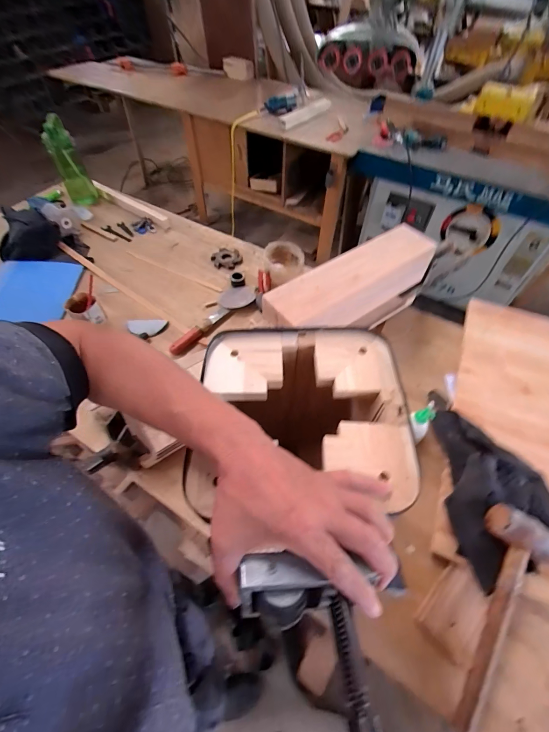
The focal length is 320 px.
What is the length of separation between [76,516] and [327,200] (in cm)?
195.9

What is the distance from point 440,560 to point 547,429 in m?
0.39

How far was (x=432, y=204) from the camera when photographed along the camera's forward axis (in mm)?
1576

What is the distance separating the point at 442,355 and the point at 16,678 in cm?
92.5

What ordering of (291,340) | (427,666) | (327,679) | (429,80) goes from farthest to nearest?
(429,80)
(327,679)
(427,666)
(291,340)

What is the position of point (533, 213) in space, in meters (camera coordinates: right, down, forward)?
(1.122, -0.659, 1.395)

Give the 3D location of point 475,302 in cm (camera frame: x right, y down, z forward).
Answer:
(60.0, -18.9, 96.3)

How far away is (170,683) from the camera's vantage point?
285 mm

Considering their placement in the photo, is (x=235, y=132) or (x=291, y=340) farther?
(x=235, y=132)

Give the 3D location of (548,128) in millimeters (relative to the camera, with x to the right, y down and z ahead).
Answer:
(1276, -1104, 1500)

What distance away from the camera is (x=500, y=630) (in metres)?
0.51

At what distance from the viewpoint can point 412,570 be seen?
595 millimetres

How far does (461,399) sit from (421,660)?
51.6 centimetres

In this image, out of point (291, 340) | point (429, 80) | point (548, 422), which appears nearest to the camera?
point (291, 340)

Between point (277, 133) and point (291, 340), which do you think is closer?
point (291, 340)

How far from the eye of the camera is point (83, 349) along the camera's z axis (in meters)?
0.32

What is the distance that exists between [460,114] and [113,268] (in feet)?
5.80

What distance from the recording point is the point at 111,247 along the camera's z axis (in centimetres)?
108.0

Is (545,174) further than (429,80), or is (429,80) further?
(429,80)

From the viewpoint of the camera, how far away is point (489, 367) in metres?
0.81

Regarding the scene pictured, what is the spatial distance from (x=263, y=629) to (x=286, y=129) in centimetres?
222.2

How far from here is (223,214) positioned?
7.514 feet

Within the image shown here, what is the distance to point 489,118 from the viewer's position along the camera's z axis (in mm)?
1522
